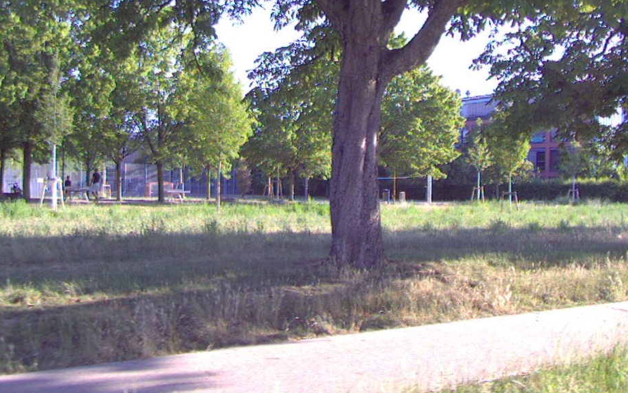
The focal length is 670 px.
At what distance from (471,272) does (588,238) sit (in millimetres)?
7807

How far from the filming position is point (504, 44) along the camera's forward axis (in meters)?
15.0

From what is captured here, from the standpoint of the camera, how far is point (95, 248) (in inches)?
406

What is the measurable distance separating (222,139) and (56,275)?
21.4m

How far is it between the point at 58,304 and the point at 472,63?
442 inches

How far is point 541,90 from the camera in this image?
16.0 m

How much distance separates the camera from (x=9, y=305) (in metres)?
6.42

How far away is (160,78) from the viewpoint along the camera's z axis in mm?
30141

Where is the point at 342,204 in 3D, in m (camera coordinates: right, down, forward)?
(0.38, 0.11, 9.18)

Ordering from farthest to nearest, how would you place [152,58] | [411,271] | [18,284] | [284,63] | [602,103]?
1. [152,58]
2. [602,103]
3. [284,63]
4. [411,271]
5. [18,284]

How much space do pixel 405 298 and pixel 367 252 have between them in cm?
172

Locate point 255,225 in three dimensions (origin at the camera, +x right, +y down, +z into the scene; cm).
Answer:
(-146, 67, 1655)

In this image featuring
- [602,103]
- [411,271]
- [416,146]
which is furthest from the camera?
[416,146]

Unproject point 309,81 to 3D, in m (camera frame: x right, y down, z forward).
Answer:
(-0.11, -2.28, 13.87)

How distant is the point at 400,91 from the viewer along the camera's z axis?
131 ft

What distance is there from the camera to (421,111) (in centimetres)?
4005

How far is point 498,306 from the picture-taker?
313 inches

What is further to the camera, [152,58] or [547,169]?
[547,169]

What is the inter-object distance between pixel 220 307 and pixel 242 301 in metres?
0.28

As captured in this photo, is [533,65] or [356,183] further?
[533,65]

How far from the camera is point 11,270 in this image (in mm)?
8324

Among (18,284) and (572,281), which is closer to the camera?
(18,284)

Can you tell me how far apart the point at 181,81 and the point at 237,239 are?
758 inches
